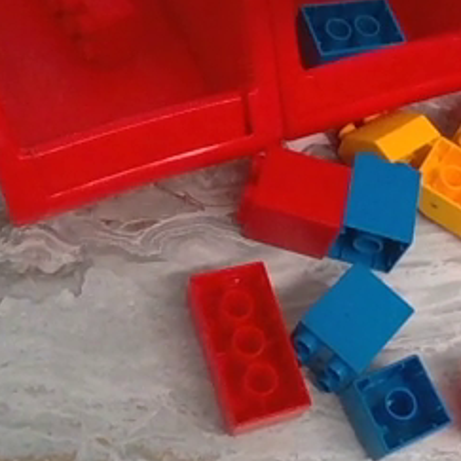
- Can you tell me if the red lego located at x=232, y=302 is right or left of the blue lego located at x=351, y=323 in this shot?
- left
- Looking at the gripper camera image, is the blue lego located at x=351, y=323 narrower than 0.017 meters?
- no
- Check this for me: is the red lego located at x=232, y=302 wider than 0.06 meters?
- no
